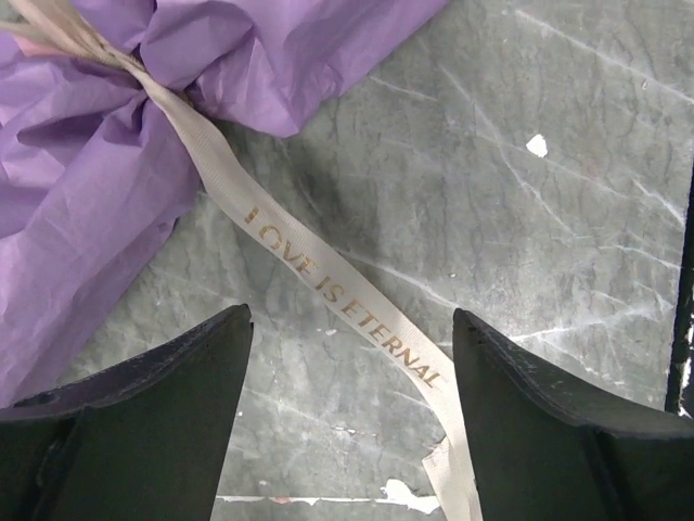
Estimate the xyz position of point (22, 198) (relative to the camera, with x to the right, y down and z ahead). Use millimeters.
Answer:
(-99, -19, 146)

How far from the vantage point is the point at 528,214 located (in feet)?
0.69

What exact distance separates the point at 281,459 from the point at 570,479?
0.615 feet

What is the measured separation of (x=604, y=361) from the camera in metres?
0.22

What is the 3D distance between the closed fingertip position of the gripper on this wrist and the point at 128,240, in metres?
0.07

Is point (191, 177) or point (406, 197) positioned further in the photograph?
point (406, 197)

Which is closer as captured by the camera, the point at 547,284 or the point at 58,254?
the point at 58,254

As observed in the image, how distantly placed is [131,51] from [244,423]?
0.533 feet

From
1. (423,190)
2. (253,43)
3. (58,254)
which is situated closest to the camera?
(58,254)

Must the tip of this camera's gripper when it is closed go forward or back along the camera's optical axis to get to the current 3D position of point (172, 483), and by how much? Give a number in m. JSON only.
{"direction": "back", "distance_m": 0.056}

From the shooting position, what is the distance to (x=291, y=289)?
0.22 m

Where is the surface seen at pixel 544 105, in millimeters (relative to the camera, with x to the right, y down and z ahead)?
(88, -69, 204)

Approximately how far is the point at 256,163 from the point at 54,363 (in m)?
0.11

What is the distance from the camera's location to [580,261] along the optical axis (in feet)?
0.69

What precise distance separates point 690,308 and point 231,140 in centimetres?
22.7

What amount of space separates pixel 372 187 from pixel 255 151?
5.4 centimetres

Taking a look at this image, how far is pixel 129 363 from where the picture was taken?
0.322 feet

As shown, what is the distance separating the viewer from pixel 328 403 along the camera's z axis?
22.1cm

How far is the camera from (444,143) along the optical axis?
0.21 metres

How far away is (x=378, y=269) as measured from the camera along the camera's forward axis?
0.702 ft

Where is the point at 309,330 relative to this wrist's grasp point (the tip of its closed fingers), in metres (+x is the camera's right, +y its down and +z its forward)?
(-0.018, 0.014, 0.069)

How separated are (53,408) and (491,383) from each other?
0.08 m

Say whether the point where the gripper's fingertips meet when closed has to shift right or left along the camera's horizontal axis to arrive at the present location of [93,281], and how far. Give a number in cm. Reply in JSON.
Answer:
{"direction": "left", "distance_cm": 8.4}

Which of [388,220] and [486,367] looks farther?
[388,220]

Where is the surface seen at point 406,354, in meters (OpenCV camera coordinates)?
(0.028, 0.044, 0.217)

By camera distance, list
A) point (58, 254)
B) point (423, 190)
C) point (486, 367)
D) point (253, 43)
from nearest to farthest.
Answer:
point (486, 367) < point (58, 254) < point (253, 43) < point (423, 190)

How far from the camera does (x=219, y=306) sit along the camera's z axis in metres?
0.22
